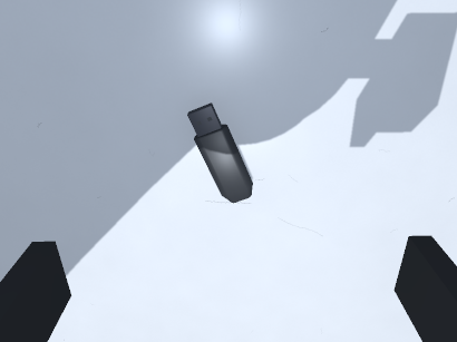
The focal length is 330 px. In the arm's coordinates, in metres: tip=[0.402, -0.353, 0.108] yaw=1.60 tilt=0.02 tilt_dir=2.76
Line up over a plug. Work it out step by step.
Plug: at (221, 154)
Spot straight below the gripper: (230, 165)
Error right in the picture ≈ -0.004 m
Error up in the picture ≈ 0.006 m
Picture right, in the arm's axes = (cos(yaw), sin(yaw)) = (cos(1.60), sin(1.60)) = (-0.029, 1.000)
Picture up, in the arm's axes = (-sin(yaw), cos(yaw)) = (-1.000, -0.029)
Move = error right * picture right + error up * picture up = -0.004 * (-0.029, 1.000) + 0.006 * (-1.000, -0.029) = (-0.006, -0.004) m
New position = tip + move = (0.402, -0.353) + (-0.006, -0.004) = (0.396, -0.357) m
Length of the move = sqrt((-0.006)^2 + (-0.004)^2) = 0.007 m
Lined up before the move (within 0.02 m)? 0.007 < 0.02, so yes
